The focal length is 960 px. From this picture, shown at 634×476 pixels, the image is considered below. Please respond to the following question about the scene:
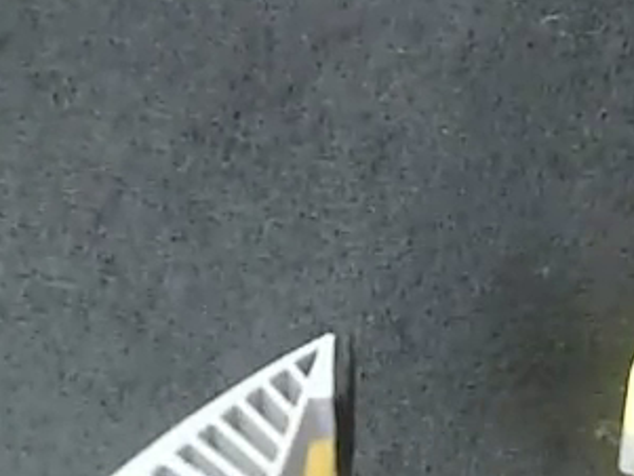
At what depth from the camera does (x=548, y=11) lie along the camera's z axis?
6.10 inches

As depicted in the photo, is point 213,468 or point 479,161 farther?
point 479,161

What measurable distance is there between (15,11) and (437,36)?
0.073 meters

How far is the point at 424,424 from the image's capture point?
0.521 feet

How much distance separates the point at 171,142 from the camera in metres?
0.166

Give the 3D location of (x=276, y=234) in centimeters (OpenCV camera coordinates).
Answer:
(-0.7, -0.1, 16.3)

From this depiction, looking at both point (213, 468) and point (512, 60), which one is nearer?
point (213, 468)

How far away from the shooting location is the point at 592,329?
15.4cm

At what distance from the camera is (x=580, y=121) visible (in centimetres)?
15.4

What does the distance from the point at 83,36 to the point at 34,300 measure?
1.82 inches

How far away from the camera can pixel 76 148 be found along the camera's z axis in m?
0.169

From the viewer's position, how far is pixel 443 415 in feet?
0.520

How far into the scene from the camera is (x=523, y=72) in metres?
0.156

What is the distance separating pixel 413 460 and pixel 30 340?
0.069m

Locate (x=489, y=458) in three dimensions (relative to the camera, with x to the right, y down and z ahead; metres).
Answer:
(0.028, 0.036, 0.157)

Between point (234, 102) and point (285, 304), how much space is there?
0.116ft

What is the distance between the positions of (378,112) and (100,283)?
0.056m

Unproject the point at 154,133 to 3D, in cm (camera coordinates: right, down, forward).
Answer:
(-2.8, -1.8, 16.7)

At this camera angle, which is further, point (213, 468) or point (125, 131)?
point (125, 131)

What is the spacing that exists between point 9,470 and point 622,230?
112 mm

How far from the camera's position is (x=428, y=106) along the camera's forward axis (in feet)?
0.520
